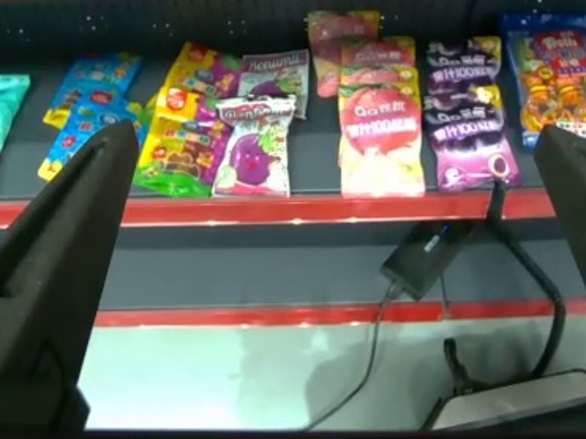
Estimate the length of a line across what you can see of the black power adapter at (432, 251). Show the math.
Real size ~ 9.5 cm
Endpoints: (409, 233), (447, 264)
Size in the image = sqrt((447 - 409)**2 + (264 - 233)**2) = 49 px
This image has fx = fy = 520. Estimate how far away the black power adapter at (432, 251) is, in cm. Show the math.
Depth = focal length * real size / size in the image = 520 * 9.5 / 49 = 100.8 cm
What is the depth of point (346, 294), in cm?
102.7
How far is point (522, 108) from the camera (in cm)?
71.7
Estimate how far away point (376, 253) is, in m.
1.05
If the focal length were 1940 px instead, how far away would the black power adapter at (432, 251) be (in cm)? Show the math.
Depth = focal length * real size / size in the image = 1940 * 9.5 / 49 = 376.1 cm
